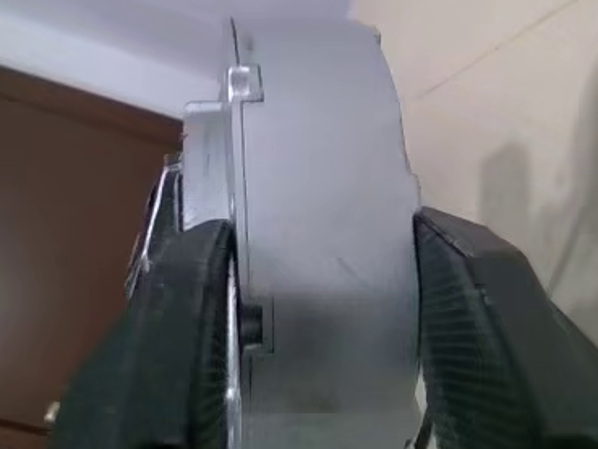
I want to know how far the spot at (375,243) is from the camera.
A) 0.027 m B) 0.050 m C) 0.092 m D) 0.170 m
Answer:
C
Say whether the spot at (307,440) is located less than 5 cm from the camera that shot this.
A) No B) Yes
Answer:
A
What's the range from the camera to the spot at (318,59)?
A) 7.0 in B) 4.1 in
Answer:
B
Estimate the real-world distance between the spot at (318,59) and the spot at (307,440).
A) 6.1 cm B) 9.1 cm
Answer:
A
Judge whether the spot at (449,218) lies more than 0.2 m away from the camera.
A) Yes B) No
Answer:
B
